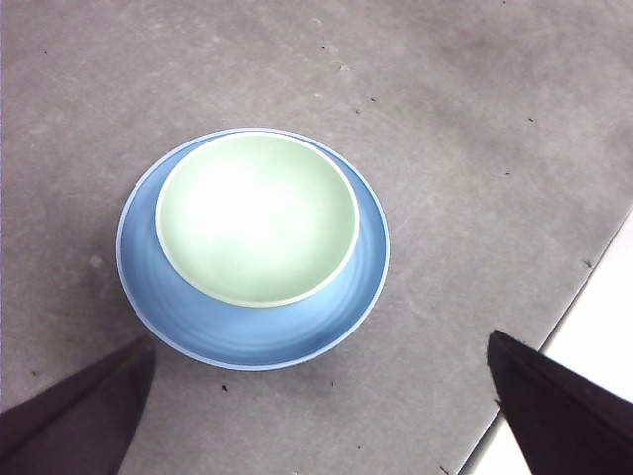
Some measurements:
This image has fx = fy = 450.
The green bowl at (258, 218) stays where it is. Does the blue plate at (221, 333) need to move up or down in the image to get there?
(A) down
(B) up
=> B
Holding the gripper in place, would the blue plate at (221, 333) need a rightward shift to come in line with it?
(A) Yes
(B) No
=> A
On which side of the green bowl at (258, 218) do the gripper's jaws appear in the photo, left or right?
(A) right
(B) left
=> A
